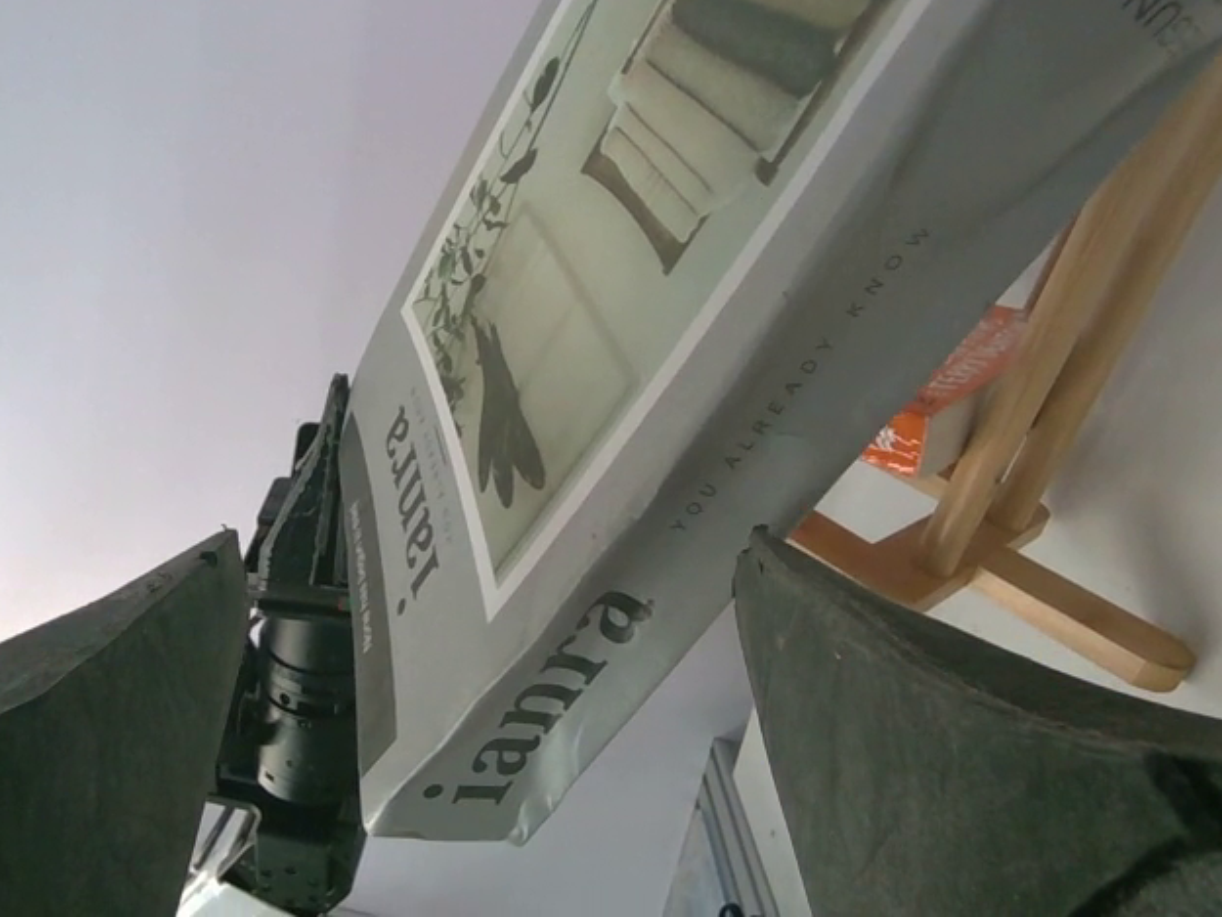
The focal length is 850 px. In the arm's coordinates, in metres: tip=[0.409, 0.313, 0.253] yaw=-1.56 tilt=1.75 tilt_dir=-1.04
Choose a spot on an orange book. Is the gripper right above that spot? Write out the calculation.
Orange book: pixel (917, 446)
Going straight down, the gripper lands at: (592, 564)
Error right in the image ≈ 0.065 m
Error up in the image ≈ 0.119 m
Image right, in the arm's axes = (cos(yaw), sin(yaw)) = (cos(-1.56), sin(-1.56)) = (0.011, -1.000)
Image up, in the arm's axes = (-sin(yaw), cos(yaw)) = (1.000, 0.011)
Move = error right × image right + error up × image up = 0.065 × (0.011, -1.000) + 0.119 × (1.000, 0.011) = (0.120, -0.064) m
New position = tip + move = (0.409, 0.313) + (0.120, -0.064) = (0.529, 0.249) m
Length of the move = √(0.120² + (-0.064)²) = 0.136 m
Lined up (within 0.02 m)? 0.136 ≥ 0.02, so no
